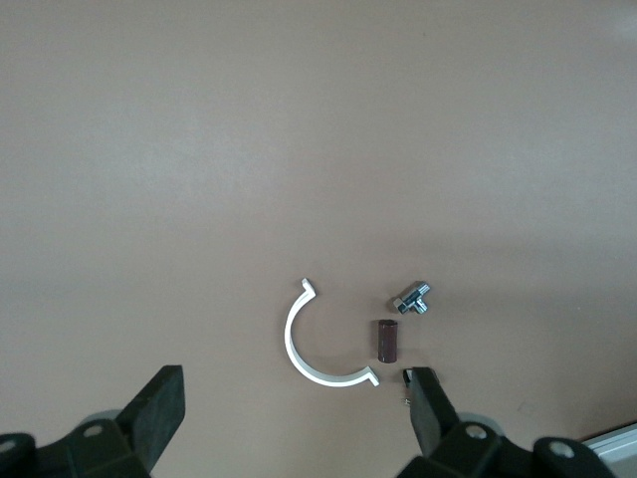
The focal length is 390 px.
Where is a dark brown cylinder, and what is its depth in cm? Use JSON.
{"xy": [388, 328], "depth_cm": 58.5}
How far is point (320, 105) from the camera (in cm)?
57.0
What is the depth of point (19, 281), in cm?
59.7
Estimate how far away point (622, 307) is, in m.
0.609
